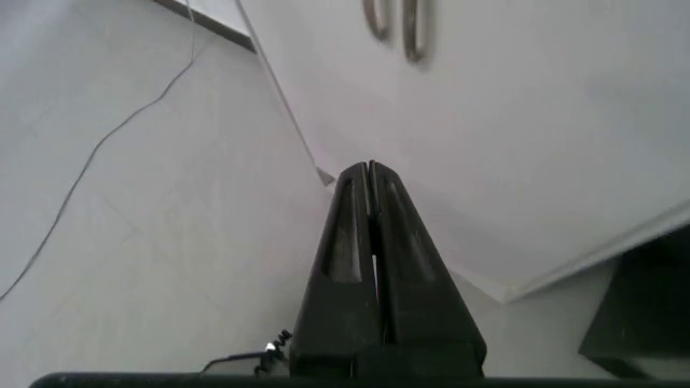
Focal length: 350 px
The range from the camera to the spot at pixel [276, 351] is 865 mm.
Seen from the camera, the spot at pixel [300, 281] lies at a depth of 934 mm.
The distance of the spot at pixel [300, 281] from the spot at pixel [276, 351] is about 179 mm.
